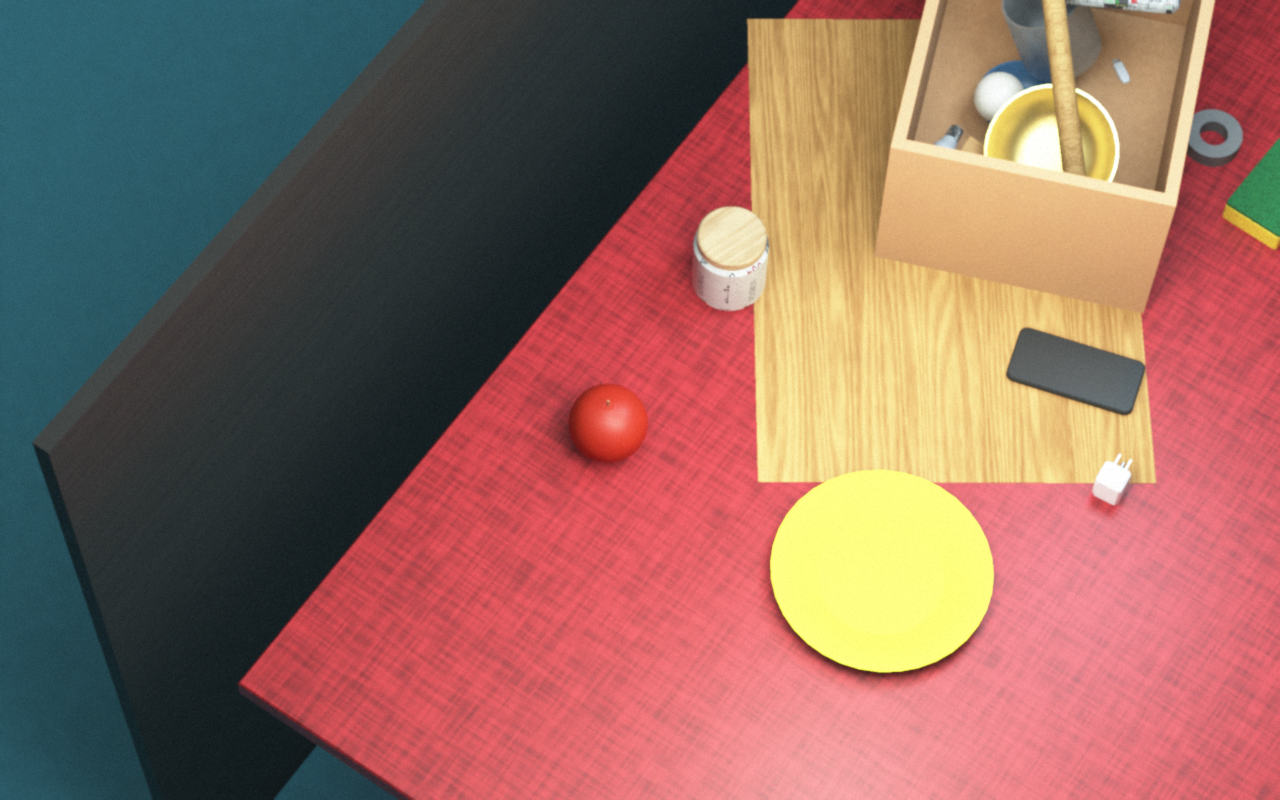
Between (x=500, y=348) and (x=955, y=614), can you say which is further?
(x=500, y=348)

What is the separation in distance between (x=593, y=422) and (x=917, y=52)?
52.2cm

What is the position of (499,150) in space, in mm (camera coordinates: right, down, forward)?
(-160, -284, 3597)

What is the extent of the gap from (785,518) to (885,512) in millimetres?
109

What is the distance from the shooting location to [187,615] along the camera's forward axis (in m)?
3.527

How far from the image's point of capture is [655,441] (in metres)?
3.375

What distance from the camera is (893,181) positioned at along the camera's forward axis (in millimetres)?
3348

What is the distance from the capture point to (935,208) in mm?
3374

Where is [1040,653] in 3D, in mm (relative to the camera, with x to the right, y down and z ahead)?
(413, 261, 3263)

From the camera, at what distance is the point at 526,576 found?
129.81 inches

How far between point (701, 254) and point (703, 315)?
0.091m

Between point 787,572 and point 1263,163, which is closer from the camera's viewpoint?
point 787,572

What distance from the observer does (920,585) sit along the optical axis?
3.294 meters

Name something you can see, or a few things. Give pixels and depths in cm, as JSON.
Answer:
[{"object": "phone", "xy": [1075, 371], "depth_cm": 341.2}, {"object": "plate", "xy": [881, 571], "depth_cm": 330.1}]

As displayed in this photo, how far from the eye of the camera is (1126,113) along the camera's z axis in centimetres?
357.7

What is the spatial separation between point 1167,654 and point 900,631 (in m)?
0.276

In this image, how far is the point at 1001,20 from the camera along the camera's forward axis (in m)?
3.636

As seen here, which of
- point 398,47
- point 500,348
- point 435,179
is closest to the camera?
point 398,47
